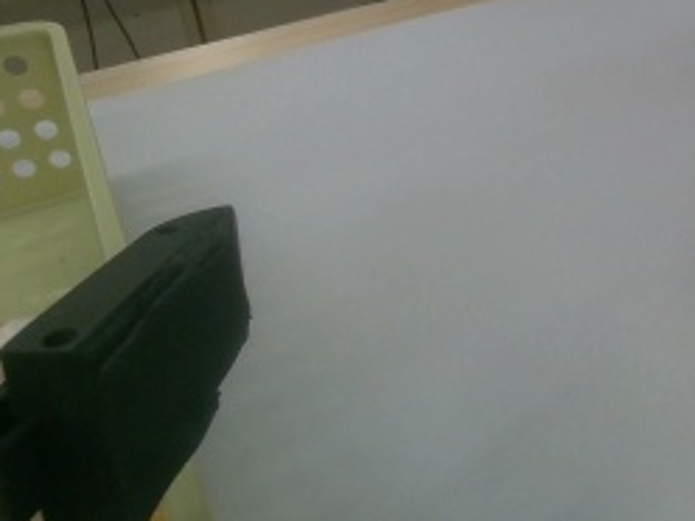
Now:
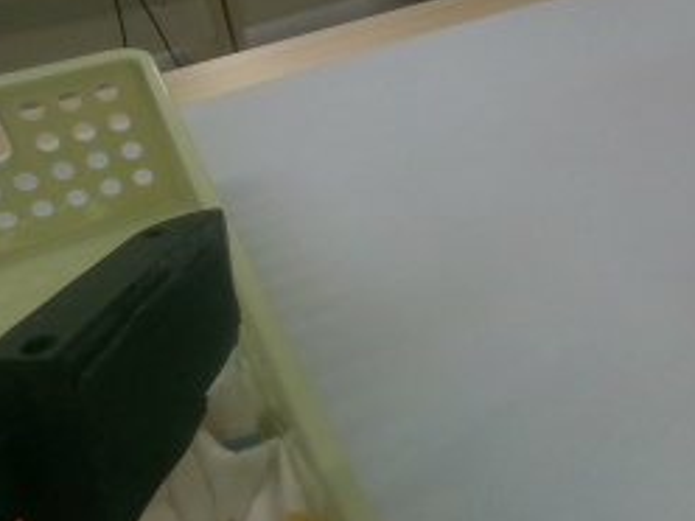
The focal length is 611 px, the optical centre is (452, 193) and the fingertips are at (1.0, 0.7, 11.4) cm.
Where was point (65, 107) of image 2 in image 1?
out of view
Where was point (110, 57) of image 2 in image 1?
[19, 29]
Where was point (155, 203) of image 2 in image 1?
[72, 186]
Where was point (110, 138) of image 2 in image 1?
[21, 116]
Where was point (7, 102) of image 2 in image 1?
out of view
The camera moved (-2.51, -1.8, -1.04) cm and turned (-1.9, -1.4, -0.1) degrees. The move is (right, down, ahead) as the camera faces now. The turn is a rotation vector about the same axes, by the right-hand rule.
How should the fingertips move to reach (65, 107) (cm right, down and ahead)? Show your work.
In image 1: out of view, so can't triangulate
Estimated depth ≈ 26.5 cm
Right of the camera = (x − centre x) × depth / focal length = (65 − 452) × 26.5 / 611 = -16.8 cm
Down from the camera = (y − centre y) × depth / focal length = (107 − 193) × 26.5 / 611 = -3.7 cm
Offset = (right, down, depth) − fingertips = (-16.8, -3.7, 26.5) − (1.0, 0.7, 11.4) = (-17.8, -4.4, 15.1) cm
If I closed now, would that point be between the fingertips? no
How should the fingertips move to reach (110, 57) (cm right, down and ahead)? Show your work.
In image 1: (19, 29)
Lens distortion: small
Without the rotation = (19, 29) rotated by (1.9, 1.4, 0.1) degrees = (37, 9)
Disparity in x = 37 − 110 = -73 px
Pixels from centre = 37 − 452 = -415 px
Depth = (focal length × move right − pixels from centre × move ahead) / disparity = (611 × (-2.51) − (-415) × (-1.04)) / (-73) = (-1533.61 − 431.6) / (-73) = -1965.21 / (-73) = 26.9 cm
Right of the camera = (x − centre x) × depth / focal length = (110 − 452) × 26.9 / 611 = -15.1 cm
Down from the camera = (y − centre y) × depth / focal length = (57 − 193) × 26.9 / 611 = -6.0 cm
Offset = (right, down, depth) − fingertips = (-15.1, -6.0, 26.9) − (1.0, 0.7, 11.4) = (-16.1, -6.7, 15.5) cm
If I closed now, would that point be between the fingertips? no
